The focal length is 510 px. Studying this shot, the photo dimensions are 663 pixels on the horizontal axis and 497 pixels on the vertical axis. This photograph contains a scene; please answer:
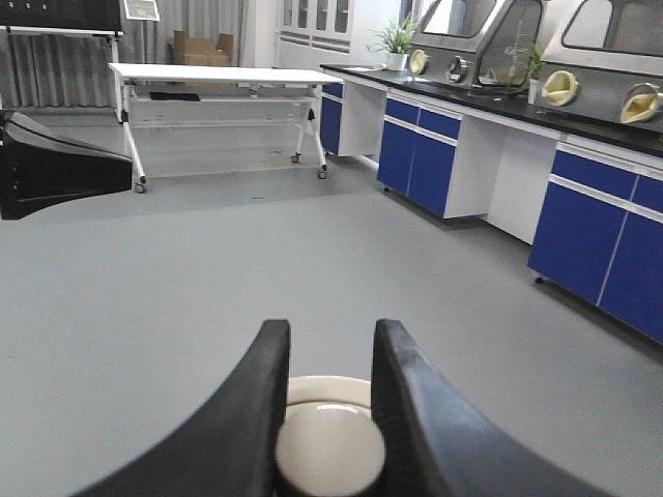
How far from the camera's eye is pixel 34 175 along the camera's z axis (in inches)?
11.46

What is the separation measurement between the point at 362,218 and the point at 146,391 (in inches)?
70.88

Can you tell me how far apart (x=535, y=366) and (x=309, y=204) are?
1.799 meters

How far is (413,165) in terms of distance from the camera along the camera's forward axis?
10.503 feet

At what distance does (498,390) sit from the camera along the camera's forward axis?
171.0 cm

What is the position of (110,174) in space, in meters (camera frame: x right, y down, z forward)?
(-0.127, -0.033, 0.297)

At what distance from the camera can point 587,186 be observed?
2.120 metres

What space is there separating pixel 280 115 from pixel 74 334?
235.8cm

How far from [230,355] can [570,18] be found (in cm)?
212.1

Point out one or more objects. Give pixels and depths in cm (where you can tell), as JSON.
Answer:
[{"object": "glass jar", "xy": [329, 446]}, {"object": "white table", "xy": [223, 74]}, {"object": "potted plant", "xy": [397, 37], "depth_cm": 399.7}]

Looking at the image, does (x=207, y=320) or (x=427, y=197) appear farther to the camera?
(x=427, y=197)

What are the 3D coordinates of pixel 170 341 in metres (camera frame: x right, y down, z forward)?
(-0.573, 0.397, 1.839)

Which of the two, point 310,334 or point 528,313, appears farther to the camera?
point 528,313

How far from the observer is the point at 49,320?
190.9cm

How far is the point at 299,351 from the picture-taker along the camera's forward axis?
1833mm

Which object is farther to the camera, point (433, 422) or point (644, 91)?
point (644, 91)

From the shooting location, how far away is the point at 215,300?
2.120 m

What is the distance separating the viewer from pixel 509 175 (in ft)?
9.675
